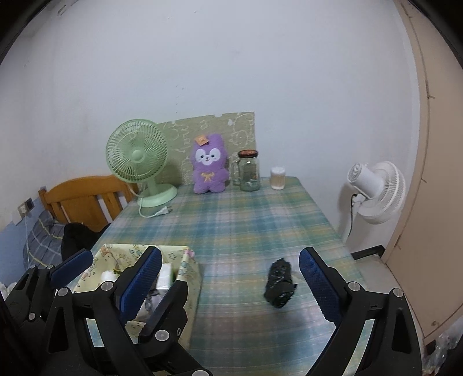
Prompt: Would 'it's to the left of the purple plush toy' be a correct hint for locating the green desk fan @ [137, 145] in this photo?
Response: yes

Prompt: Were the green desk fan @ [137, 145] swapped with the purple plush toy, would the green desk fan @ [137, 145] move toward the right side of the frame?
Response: yes

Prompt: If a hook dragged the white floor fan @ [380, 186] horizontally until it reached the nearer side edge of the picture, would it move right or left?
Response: right

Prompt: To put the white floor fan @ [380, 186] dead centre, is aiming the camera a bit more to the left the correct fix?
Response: no

